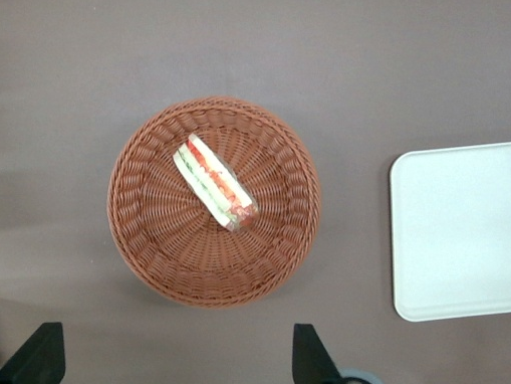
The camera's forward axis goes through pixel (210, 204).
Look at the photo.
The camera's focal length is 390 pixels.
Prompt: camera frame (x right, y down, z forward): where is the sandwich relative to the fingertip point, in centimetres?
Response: (1.9, -8.1, 32.2)

